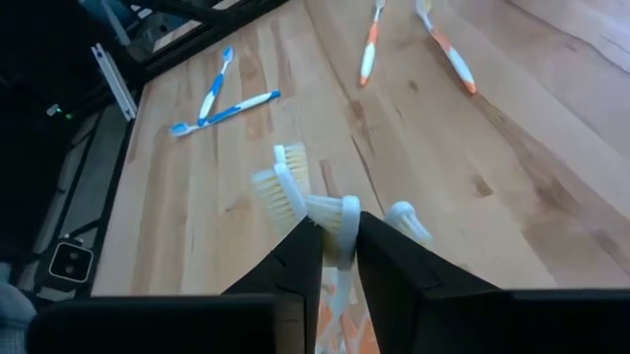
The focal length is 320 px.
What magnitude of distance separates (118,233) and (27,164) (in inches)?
102.57

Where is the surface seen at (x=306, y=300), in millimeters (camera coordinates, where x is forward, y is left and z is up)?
(60, 1, -24)

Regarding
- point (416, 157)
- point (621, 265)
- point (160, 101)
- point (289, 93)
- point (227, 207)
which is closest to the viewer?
point (621, 265)

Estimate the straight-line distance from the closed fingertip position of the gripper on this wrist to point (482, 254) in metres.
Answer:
0.174

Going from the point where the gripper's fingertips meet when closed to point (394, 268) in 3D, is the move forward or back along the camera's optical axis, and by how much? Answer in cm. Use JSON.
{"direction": "back", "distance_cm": 3.8}

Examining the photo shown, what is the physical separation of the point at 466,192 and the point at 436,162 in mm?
40

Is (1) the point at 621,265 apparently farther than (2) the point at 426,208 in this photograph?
No

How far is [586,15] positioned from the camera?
0.309 m

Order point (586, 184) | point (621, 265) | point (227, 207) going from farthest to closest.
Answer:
point (227, 207) → point (586, 184) → point (621, 265)

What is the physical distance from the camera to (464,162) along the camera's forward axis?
27.9 cm

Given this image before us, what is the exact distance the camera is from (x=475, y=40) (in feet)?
1.152

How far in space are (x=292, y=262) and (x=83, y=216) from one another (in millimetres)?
2508

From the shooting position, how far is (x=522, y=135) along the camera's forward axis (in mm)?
271

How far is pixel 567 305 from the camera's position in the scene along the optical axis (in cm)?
3.4

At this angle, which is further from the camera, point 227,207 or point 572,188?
point 227,207

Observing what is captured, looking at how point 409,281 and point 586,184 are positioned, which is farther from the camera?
point 586,184

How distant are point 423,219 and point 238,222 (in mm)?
194

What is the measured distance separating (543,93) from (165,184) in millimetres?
454

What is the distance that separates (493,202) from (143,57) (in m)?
0.727

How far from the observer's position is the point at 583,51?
29.0 centimetres

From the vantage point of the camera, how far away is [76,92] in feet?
2.399

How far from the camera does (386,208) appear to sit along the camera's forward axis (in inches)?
11.28

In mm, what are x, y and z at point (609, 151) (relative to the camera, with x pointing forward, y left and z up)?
(236, -222, 16)

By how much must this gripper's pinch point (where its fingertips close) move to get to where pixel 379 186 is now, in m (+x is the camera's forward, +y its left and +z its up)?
(0.193, -0.052, 0.006)

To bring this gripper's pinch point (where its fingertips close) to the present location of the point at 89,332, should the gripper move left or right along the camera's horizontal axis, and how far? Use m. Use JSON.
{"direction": "left", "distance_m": 0.034}

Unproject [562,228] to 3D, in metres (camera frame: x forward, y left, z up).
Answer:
(0.221, -0.175, -0.039)

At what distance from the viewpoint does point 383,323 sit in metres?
0.080
